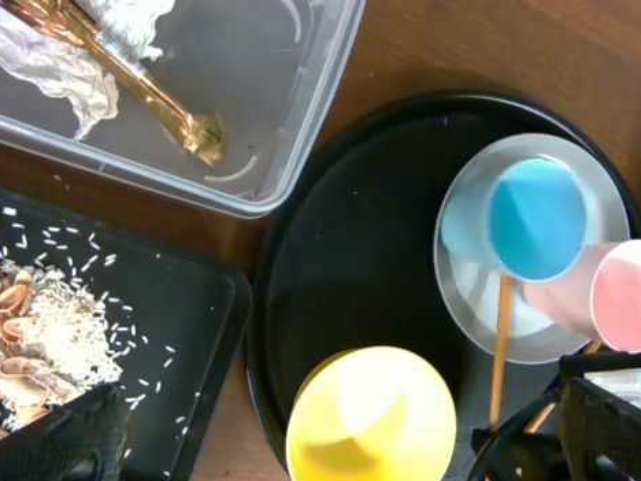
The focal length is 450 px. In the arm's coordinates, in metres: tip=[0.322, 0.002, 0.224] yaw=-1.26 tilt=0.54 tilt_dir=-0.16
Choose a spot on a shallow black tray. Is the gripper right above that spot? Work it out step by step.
Shallow black tray: pixel (184, 315)
Going straight down, the gripper lands at: (260, 299)
Error right in the picture ≈ -0.053 m
Error up in the picture ≈ -0.011 m
Picture right, in the arm's axes = (cos(yaw), sin(yaw)) = (cos(-1.26), sin(-1.26)) = (0.306, -0.952)
Picture up, in the arm's axes = (-sin(yaw), cos(yaw)) = (0.952, 0.306)
Move = error right × picture right + error up × picture up = -0.053 × (0.306, -0.952) + (-0.011) × (0.952, 0.306) = (-0.027, 0.047) m
Target = tip + move = (0.322, 0.002) + (-0.027, 0.047) = (0.295, 0.049) m
Distance to move = √((-0.027)² + 0.047²) = 0.054 m
Lined up (within 0.02 m)? 0.054 ≥ 0.02, so no
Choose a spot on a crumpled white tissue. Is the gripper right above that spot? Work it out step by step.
Crumpled white tissue: pixel (60, 56)
Going straight down, the gripper lands at: (260, 299)
Error right in the picture ≈ -0.126 m
Error up in the picture ≈ 0.153 m
Picture right, in the arm's axes = (cos(yaw), sin(yaw)) = (cos(-1.26), sin(-1.26)) = (0.306, -0.952)
Picture up, in the arm's axes = (-sin(yaw), cos(yaw)) = (0.952, 0.306)
Move = error right × picture right + error up × picture up = -0.126 × (0.306, -0.952) + 0.153 × (0.952, 0.306) = (0.107, 0.167) m
Target = tip + move = (0.322, 0.002) + (0.107, 0.167) = (0.429, 0.169) m
Distance to move = √(0.107² + 0.167²) = 0.198 m
Lined up (within 0.02 m)? 0.198 ≥ 0.02, so no
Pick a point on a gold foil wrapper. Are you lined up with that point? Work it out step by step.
Gold foil wrapper: pixel (148, 88)
Going straight down, the gripper lands at: (260, 299)
Error right in the picture ≈ -0.071 m
Error up in the picture ≈ 0.129 m
Picture right, in the arm's axes = (cos(yaw), sin(yaw)) = (cos(-1.26), sin(-1.26)) = (0.306, -0.952)
Picture up, in the arm's axes = (-sin(yaw), cos(yaw)) = (0.952, 0.306)
Move = error right × picture right + error up × picture up = -0.071 × (0.306, -0.952) + 0.129 × (0.952, 0.306) = (0.101, 0.107) m
Target = tip + move = (0.322, 0.002) + (0.101, 0.107) = (0.423, 0.109) m
Distance to move = √(0.101² + 0.107²) = 0.147 m
Lined up (within 0.02 m)? 0.147 ≥ 0.02, so no
